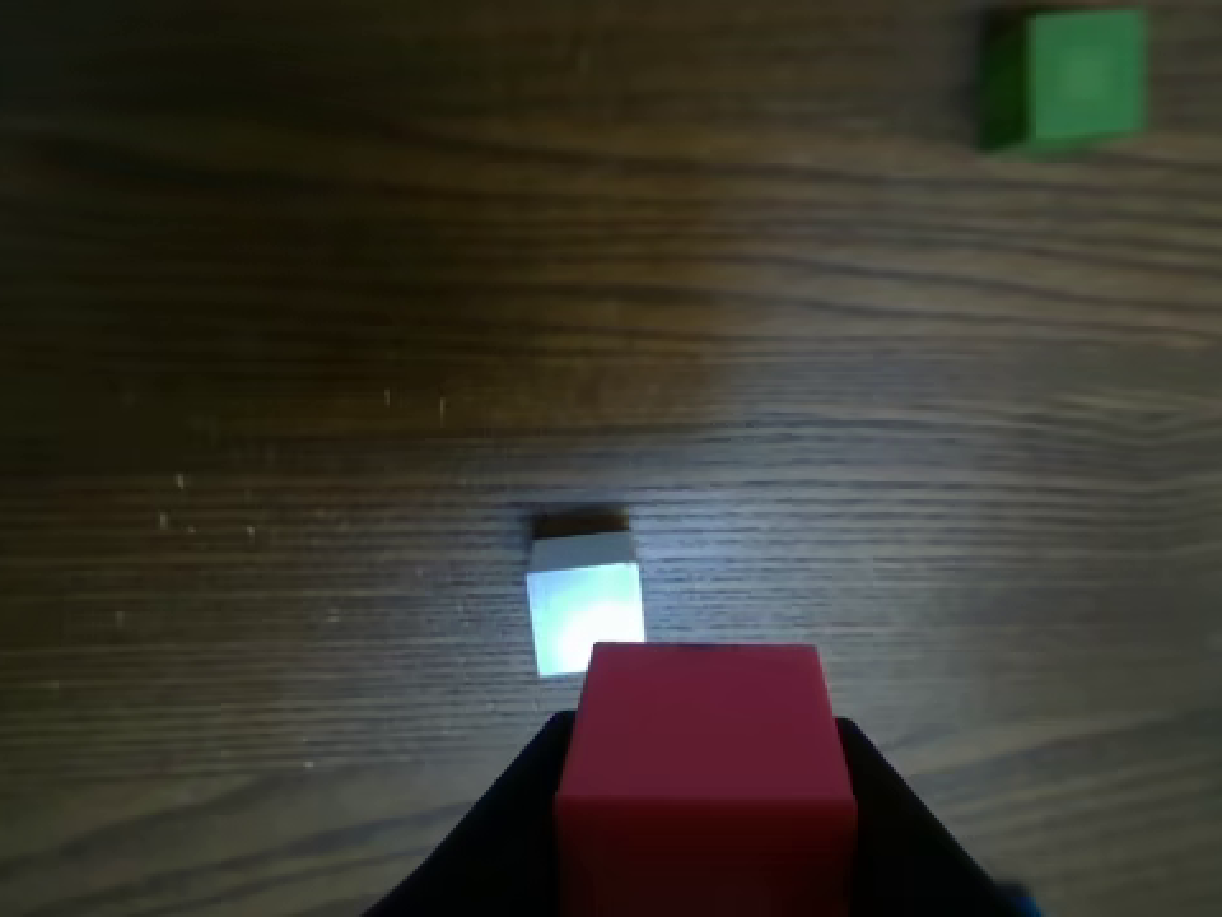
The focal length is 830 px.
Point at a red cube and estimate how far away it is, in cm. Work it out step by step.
Pixel: (706, 806)
Edges: (561, 780), (849, 780)
Size in pixels = 849 - 561 = 288 px
Actual size ≈ 2.7 cm
Distance from the camera = focal length × actual size / size in pixels = 830 × 2.7 / 288 = 7.8 cm
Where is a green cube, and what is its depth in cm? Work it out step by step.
Pixel: (1062, 67)
Edges: (983, 82), (1144, 82)
Size in pixels = 1144 - 983 = 161 px
Actual size ≈ 3.6 cm
Distance from the camera = focal length × actual size / size in pixels = 830 × 3.6 / 161 = 18.6 cm
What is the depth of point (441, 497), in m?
0.209
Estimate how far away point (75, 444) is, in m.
0.196
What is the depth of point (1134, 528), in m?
0.236
